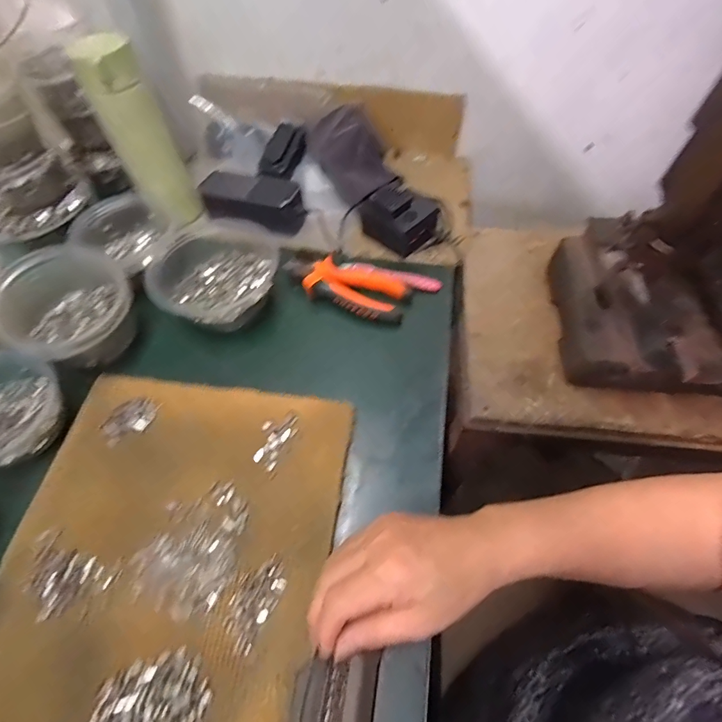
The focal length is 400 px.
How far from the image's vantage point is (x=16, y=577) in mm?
317

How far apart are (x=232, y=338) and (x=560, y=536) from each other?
1.225 feet

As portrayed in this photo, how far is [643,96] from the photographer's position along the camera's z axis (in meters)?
0.516

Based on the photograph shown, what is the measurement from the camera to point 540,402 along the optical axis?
1.382ft

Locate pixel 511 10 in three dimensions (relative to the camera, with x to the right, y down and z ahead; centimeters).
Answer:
(22.4, -52.1, 59.6)

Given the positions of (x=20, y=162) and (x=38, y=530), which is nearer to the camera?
(x=38, y=530)

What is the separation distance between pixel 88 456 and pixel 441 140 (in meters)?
0.607

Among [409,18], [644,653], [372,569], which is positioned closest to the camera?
[372,569]

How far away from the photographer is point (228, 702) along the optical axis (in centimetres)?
27.4

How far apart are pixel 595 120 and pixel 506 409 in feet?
1.599

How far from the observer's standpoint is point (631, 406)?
1.387ft

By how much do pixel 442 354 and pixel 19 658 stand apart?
1.441ft

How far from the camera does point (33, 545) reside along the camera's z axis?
32.8cm

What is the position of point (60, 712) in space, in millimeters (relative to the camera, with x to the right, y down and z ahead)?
(-235, 274, 313)

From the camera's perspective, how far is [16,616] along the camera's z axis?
0.311 m

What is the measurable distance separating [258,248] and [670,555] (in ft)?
1.704

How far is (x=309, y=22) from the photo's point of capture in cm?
56.0

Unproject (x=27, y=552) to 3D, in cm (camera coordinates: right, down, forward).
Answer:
(-27.1, 15.5, 32.5)

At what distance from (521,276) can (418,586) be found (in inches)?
15.58

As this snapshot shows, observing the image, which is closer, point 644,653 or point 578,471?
point 644,653

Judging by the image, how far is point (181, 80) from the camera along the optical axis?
2.002 ft

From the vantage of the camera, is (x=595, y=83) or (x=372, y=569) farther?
(x=595, y=83)

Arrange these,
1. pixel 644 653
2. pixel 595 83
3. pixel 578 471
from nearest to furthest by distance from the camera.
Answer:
pixel 644 653 → pixel 595 83 → pixel 578 471
